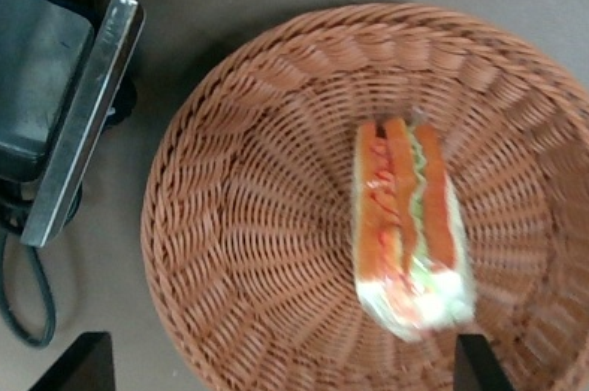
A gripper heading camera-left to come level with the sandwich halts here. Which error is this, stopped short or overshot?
Overshot.

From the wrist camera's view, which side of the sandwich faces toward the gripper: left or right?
Left.

